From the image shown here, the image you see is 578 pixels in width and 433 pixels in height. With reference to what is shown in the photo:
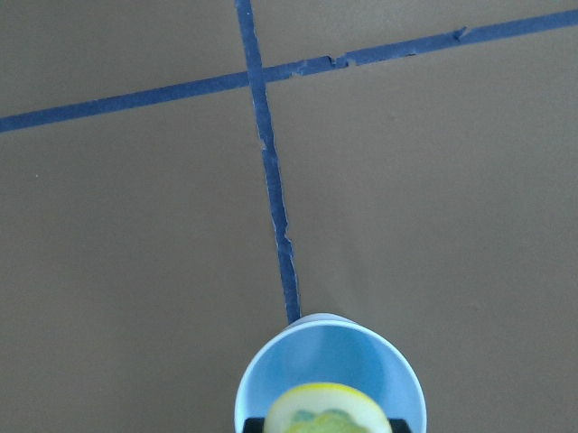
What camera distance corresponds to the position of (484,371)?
24.7cm

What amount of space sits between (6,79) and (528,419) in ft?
1.28

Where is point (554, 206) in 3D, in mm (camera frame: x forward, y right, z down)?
(251, 159, -5)

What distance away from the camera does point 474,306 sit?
250mm

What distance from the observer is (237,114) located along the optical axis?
0.870ft

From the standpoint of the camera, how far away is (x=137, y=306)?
0.857 ft

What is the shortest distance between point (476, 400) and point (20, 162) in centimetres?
32.1

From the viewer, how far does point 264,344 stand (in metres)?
0.26

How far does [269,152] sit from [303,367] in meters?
0.13

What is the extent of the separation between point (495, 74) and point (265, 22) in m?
0.15

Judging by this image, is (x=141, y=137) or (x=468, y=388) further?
(x=141, y=137)

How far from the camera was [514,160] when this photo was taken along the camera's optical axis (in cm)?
25.4

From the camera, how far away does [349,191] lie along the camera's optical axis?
25.8cm

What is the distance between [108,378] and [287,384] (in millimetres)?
112

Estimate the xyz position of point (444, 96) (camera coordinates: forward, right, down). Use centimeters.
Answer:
(25.9, 9.6, -7.3)

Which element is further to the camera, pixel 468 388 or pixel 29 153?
pixel 29 153

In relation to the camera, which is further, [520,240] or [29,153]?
[29,153]

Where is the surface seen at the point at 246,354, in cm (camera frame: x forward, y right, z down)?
(25.6, -2.7, 8.6)

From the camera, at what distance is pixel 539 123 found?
0.26 m

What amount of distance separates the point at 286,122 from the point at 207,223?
8.1 cm

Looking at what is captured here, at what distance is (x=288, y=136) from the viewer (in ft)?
0.86
